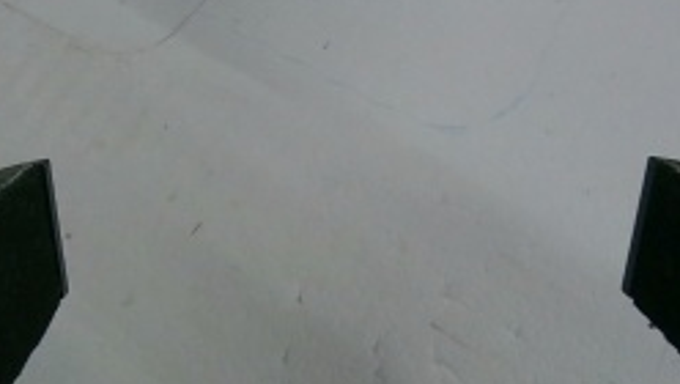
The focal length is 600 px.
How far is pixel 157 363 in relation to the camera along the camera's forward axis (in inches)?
7.30

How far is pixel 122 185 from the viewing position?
0.21 metres

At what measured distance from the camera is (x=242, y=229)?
0.20 m

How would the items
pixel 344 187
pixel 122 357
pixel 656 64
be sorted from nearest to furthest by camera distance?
pixel 122 357
pixel 344 187
pixel 656 64

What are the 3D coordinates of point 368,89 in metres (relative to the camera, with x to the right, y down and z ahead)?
(0.010, -0.039, 0.227)

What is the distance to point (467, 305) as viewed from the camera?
0.655 ft

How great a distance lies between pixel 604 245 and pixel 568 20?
0.306ft

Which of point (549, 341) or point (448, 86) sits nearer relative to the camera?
point (549, 341)

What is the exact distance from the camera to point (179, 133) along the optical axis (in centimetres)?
21.5

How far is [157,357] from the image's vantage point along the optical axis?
186 mm

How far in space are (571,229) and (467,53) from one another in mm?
76

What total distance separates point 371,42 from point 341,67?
1.7 cm

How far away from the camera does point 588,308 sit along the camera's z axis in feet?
0.66

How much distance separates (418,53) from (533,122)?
50mm

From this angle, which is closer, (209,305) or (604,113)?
(209,305)

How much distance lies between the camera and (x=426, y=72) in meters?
0.23

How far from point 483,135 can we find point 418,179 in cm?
3.1

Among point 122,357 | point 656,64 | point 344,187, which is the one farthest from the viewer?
point 656,64

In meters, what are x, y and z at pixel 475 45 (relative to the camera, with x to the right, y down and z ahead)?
(0.053, -0.058, 0.238)

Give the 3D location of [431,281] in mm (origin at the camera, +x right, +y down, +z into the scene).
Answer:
(29, 29, 201)

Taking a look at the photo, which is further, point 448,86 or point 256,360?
point 448,86

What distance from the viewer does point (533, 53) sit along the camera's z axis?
238mm

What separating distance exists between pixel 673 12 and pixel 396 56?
0.376ft
